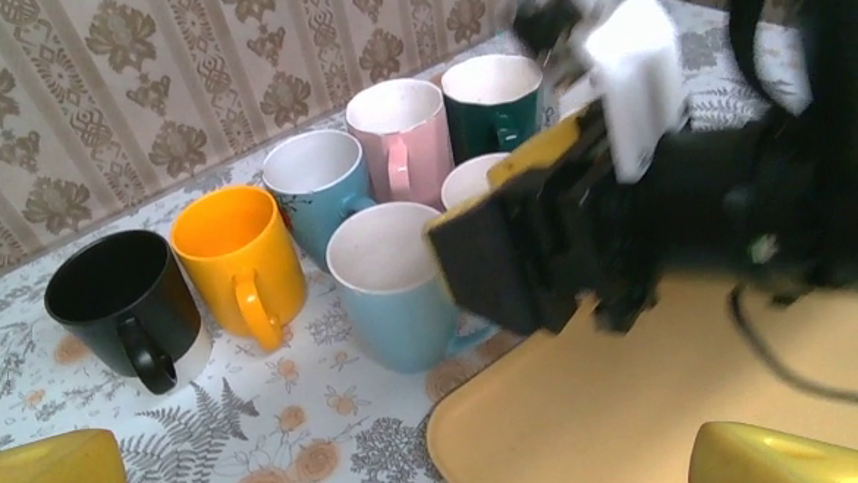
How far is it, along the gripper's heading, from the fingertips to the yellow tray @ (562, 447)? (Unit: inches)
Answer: approximately 8 inches
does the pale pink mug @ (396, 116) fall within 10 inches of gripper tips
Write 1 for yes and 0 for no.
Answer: 0
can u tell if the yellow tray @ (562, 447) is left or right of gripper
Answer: right
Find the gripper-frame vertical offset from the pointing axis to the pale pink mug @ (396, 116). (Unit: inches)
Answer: 2 inches down
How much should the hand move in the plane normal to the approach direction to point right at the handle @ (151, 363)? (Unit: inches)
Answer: 6 inches left; 6 inches down
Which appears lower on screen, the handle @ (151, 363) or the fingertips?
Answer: the fingertips
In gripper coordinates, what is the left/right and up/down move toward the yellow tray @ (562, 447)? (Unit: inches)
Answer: 4 inches right; 8 inches down
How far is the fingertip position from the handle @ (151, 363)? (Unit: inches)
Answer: approximately 12 inches
